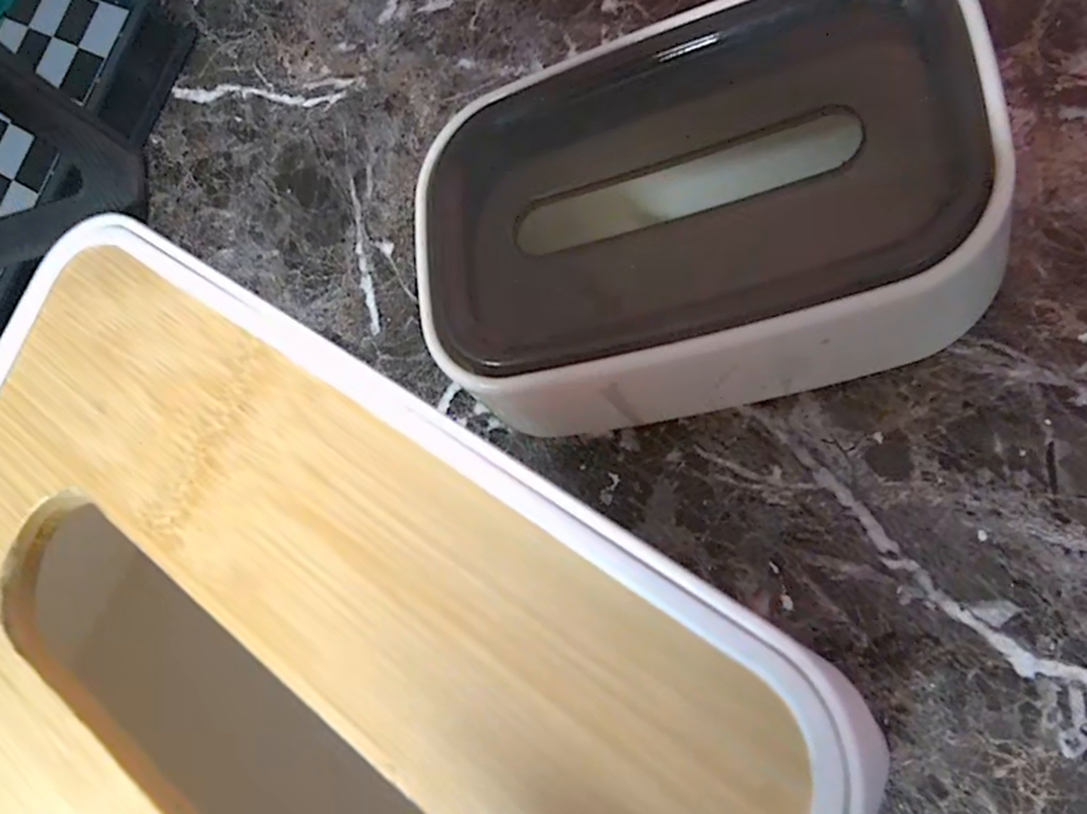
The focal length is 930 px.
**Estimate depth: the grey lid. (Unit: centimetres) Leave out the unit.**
30.7

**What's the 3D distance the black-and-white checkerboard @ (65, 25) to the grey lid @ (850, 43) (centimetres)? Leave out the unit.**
45.3

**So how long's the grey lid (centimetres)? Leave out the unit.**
19.0

